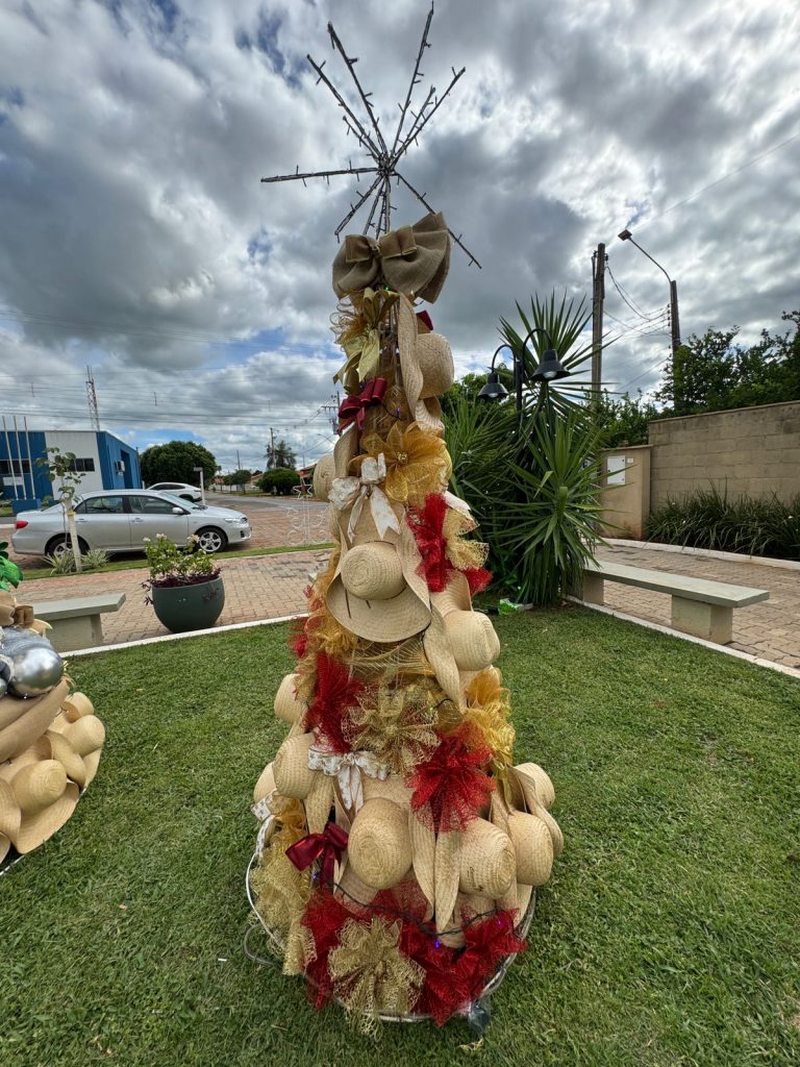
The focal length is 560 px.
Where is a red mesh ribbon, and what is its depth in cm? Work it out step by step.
Location: (323, 941)
Edges: (318, 1009), (326, 889)
Apparent span = √((326 − 318)² + (1009 − 889)²) = 120 px
Actual span ≈ 33.8 cm
Depth = focal length × actual span / apparent span = 560 × 33.8 / 120 = 157.7 cm
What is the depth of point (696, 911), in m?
1.907
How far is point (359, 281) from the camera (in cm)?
151.7
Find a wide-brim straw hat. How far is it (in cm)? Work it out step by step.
Location: (383, 581)
Edges: (368, 504), (389, 641)
Apparent span = √((389 − 368)² + (641 − 504)²) = 139 px
Actual span ≈ 36.4 cm
Depth = focal length × actual span / apparent span = 560 × 36.4 / 139 = 146.6 cm
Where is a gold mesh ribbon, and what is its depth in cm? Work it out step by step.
Location: (373, 973)
Edges: (361, 923), (376, 1033)
Apparent span = √((376 − 361)² + (1033 − 923)²) = 111 px
Actual span ≈ 30.1 cm
Depth = focal length × actual span / apparent span = 560 × 30.1 / 111 = 151.9 cm
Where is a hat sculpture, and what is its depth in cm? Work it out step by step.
Location: (396, 695)
Edges: (390, 233), (402, 1015)
Apparent span = √((402 − 390)² + (1015 − 233)²) = 782 px
Actual span ≈ 215.3 cm
Depth = focal length × actual span / apparent span = 560 × 215.3 / 782 = 154.2 cm
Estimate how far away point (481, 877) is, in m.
1.465
